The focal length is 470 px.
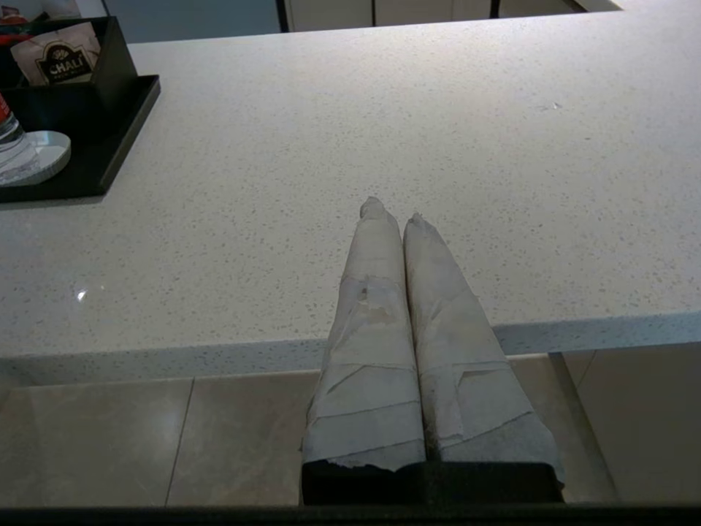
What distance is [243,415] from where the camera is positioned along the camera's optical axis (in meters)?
1.20

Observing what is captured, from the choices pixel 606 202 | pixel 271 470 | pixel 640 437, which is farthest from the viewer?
pixel 271 470

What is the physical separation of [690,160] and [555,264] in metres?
0.22

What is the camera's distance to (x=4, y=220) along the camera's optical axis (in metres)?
0.46

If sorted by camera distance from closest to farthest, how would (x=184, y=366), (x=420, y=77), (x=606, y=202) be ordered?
(x=184, y=366), (x=606, y=202), (x=420, y=77)

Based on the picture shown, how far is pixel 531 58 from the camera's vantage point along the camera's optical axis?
2.067 feet

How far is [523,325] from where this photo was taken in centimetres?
33.9

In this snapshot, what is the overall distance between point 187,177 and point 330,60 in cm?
30.1

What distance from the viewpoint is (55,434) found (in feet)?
3.89

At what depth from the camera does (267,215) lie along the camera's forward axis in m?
0.44

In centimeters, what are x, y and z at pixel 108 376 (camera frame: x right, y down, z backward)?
(-18.5, 8.7, -36.0)

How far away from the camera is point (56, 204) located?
47.5 cm

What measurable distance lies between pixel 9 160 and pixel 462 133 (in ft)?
1.54

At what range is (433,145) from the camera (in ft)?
1.65

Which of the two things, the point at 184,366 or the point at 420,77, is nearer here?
the point at 184,366

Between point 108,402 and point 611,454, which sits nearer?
point 611,454

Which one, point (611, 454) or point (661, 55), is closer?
point (661, 55)

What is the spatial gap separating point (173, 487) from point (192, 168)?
2.896ft

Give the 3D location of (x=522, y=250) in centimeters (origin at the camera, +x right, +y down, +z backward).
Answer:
(14.4, -1.1, -38.8)

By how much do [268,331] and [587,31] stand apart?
26.07 inches

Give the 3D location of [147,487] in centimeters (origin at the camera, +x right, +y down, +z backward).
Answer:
(-47.2, 52.1, -108.7)

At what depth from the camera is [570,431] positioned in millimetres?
1115

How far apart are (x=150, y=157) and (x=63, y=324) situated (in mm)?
227
